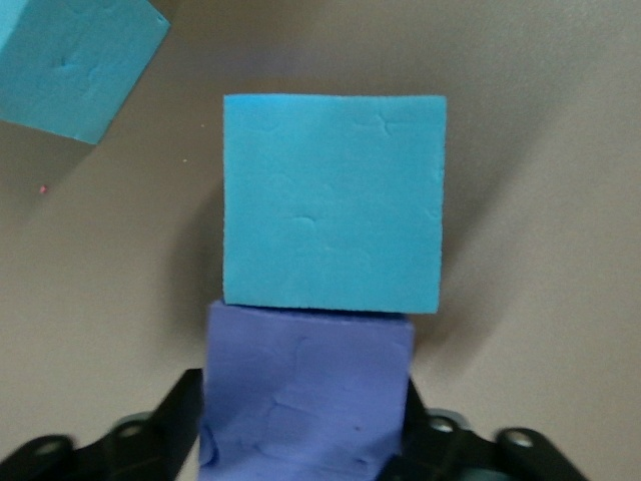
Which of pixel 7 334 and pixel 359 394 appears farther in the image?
pixel 7 334

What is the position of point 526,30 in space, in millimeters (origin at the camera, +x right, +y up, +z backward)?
(79, 82, -148)

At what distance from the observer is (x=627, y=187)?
0.151m

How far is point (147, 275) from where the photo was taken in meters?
0.171

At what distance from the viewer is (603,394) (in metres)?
0.159

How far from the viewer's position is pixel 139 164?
0.546 ft

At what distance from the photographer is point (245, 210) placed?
10.6cm

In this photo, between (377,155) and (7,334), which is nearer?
(377,155)

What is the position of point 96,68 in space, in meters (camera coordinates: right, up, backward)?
(-0.084, 0.065, -0.143)

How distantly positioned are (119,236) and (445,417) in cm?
15.2

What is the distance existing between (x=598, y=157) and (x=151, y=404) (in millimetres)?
217

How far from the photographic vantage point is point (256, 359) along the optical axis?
0.107 meters

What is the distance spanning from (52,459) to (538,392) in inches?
6.75

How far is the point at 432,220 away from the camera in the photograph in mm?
103

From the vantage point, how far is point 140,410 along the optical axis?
17.7 cm

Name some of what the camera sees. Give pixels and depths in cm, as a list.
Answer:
- purple block [304, 391]: 10.7 cm
- light blue cube [334, 200]: 10.4 cm

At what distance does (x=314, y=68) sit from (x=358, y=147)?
7.2 cm

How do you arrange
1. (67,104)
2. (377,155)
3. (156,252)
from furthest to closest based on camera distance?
(156,252) → (67,104) → (377,155)
